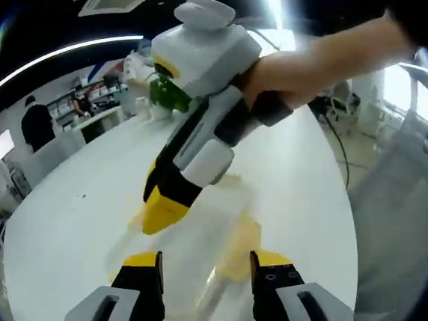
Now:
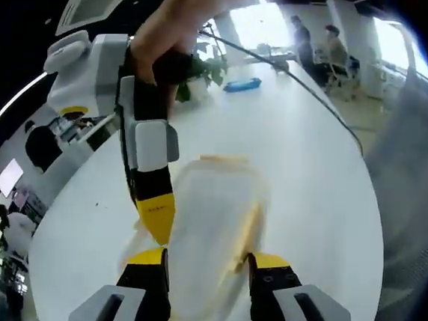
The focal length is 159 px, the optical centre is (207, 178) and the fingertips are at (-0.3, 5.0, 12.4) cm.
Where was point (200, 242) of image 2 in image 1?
[188, 249]
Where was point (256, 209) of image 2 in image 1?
[244, 223]
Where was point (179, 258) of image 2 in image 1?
[166, 261]
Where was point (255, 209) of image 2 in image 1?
[243, 223]
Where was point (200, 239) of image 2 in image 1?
[189, 246]
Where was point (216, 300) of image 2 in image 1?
[199, 303]
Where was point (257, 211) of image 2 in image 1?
[245, 224]
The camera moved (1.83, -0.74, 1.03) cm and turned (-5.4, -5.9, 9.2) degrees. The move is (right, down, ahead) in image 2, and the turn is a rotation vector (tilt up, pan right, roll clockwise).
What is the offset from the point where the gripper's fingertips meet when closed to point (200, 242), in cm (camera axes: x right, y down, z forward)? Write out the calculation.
Same point in image 1: (188, 249)
Lens distortion: small
Without the rotation = (188, 249) rotated by (5.4, 5.9, -9.2) degrees = (215, 232)
Disparity in x = 215 - 200 = 15 px
Pixels from centre = 215 - 207 = 8 px
Depth = (focal length * move right - pixels from centre * move ahead) / disparity = (159 * 1.83 - 8 * 1.03) / 15 = (290.97 - 8.24) / 15 = 282.73 / 15 = 18.8 cm
Right of the camera ≈ -0.9 cm
Down from the camera ≈ 8.1 cm
Offset = (right, down, depth) - fingertips = (-0.9, 8.1, 18.8) - (-0.3, 5.0, 12.4) = (-0.6, 3.1, 6.4) cm
If I closed now, would that point be between the fingertips? no
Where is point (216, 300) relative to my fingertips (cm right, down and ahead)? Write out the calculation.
Same point in image 1: (199, 303)
Lens distortion: too large to triangulate
Estimated depth ≈ 13.6 cm
Right of the camera ≈ 1.0 cm
Down from the camera ≈ 13.4 cm
Offset = (right, down, depth) - fingertips = (1.0, 13.4, 13.6) - (-0.3, 5.0, 12.4) = (1.3, 8.4, 1.2) cm
If I closed now, would that point be between the fingertips? no
